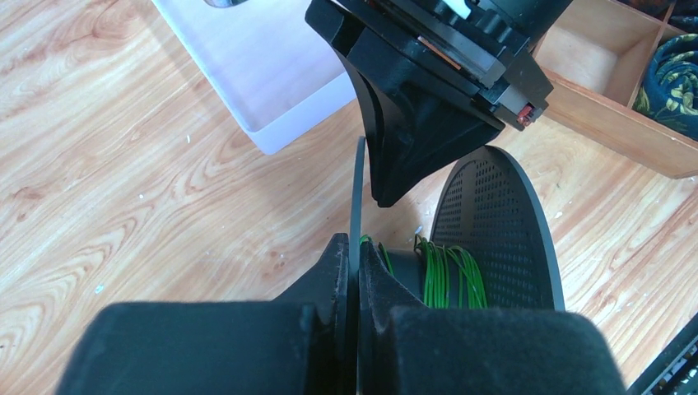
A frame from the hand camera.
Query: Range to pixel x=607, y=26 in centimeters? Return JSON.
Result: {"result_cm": 31.4}
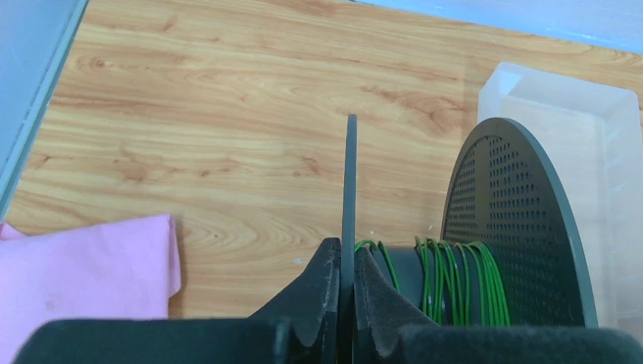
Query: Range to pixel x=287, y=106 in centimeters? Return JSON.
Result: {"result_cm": 49.7}
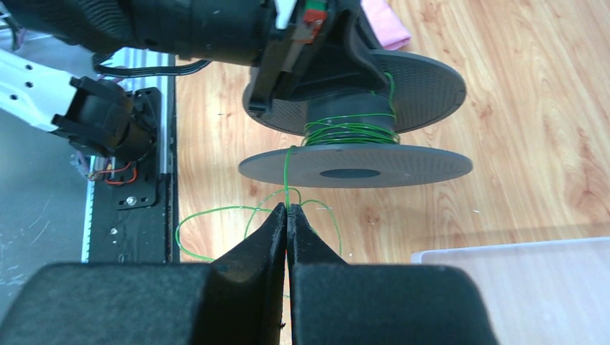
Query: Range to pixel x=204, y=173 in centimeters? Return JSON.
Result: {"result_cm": 46.8}
